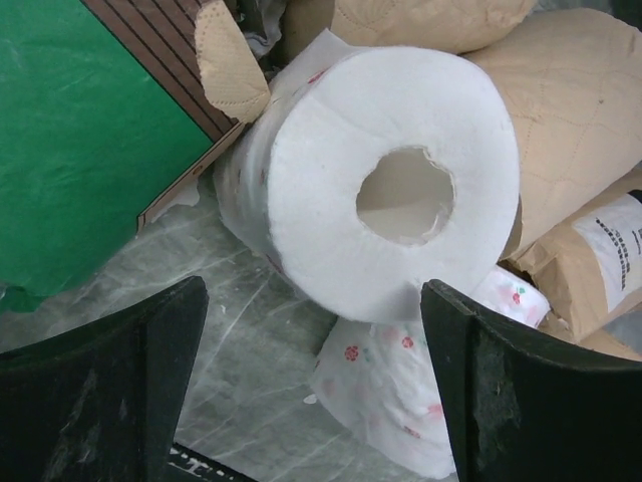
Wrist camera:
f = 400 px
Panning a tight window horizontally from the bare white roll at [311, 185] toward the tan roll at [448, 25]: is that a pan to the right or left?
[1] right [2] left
1

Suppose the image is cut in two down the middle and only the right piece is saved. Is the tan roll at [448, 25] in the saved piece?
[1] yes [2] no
1

